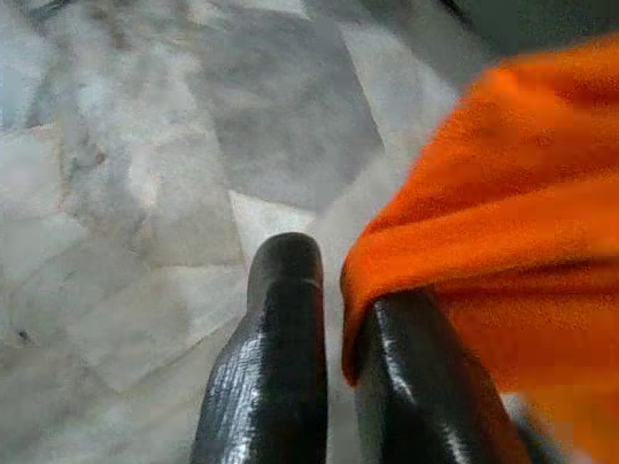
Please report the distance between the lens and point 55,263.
80.5 cm
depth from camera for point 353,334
7.5 cm
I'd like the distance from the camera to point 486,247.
7.5 cm
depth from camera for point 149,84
94.1 cm
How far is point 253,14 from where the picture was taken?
100.8 cm
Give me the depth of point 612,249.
7.7 cm
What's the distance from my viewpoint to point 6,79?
95.0 cm
